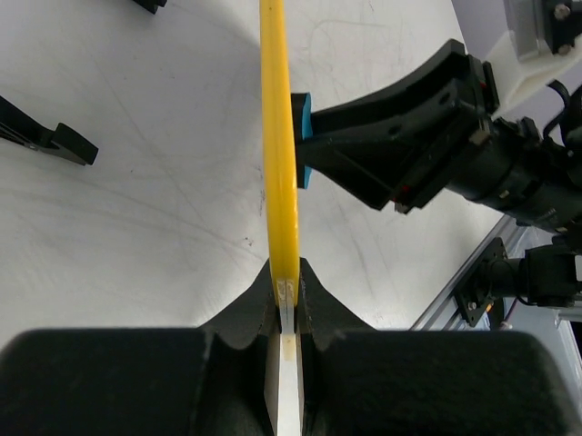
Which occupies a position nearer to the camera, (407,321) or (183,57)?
(183,57)

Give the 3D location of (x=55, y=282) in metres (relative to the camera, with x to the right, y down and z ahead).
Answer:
(-0.156, 0.038, 0.232)

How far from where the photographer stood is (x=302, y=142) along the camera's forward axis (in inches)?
9.78

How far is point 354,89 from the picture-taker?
45.7 cm

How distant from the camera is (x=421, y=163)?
0.219 metres

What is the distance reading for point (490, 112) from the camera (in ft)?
0.650

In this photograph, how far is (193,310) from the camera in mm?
288

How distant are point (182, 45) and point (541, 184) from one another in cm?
30.0

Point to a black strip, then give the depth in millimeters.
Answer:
(45, 136), 220 millimeters

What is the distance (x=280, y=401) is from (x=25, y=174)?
27.3cm

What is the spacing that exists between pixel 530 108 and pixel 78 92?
80.7cm

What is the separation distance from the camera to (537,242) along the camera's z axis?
805 mm

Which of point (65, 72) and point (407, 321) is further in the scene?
point (407, 321)

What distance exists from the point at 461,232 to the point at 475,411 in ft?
2.022

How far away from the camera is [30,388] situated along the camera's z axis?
0.101ft

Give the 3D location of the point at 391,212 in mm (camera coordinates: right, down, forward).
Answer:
(129, -15, 471)

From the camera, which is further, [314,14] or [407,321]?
[407,321]

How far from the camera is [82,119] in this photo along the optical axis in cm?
25.4
